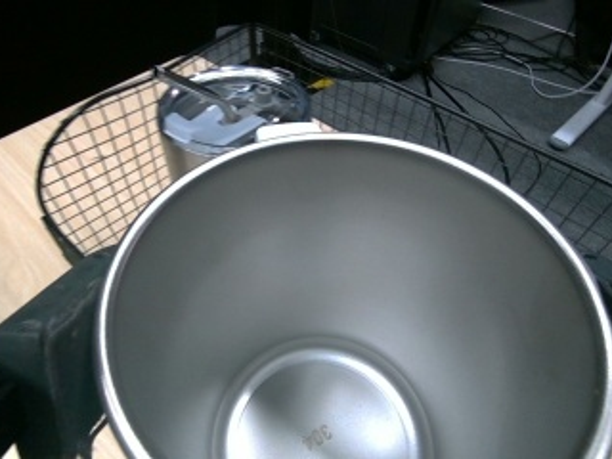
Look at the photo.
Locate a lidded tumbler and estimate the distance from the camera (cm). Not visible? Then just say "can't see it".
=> x=230, y=104, 22.0 cm
